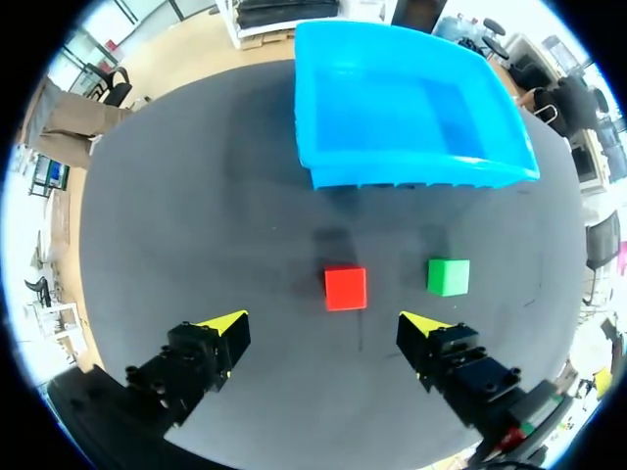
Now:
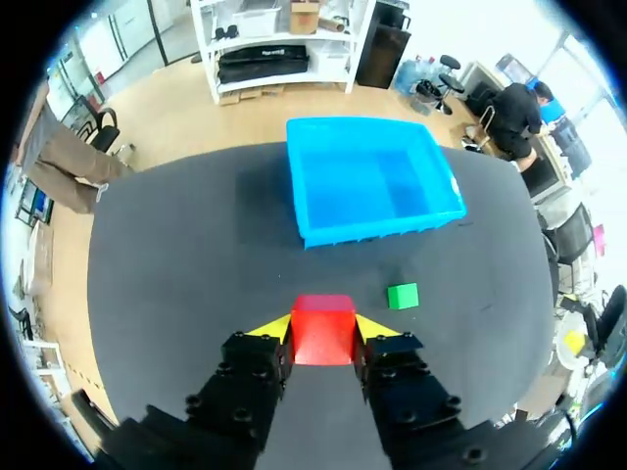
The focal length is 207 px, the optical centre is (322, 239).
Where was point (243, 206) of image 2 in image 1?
[236, 132]
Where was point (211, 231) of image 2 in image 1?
[193, 167]
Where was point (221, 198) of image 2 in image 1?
[211, 125]
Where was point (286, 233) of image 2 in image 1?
[290, 167]
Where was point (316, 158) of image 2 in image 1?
[341, 74]
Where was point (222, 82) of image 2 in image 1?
[243, 27]
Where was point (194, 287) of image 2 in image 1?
[170, 240]
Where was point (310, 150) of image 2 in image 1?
[332, 64]
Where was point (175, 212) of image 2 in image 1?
[158, 150]
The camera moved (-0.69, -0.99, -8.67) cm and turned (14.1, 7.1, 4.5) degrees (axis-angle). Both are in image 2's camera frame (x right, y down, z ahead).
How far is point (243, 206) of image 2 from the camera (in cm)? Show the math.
Same point in image 1: (236, 132)
Lens distortion: too large to triangulate
Depth ≈ 27.5 cm
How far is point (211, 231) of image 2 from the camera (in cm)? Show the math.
Same point in image 1: (193, 167)
Lens distortion: too large to triangulate
Depth ≈ 25.9 cm
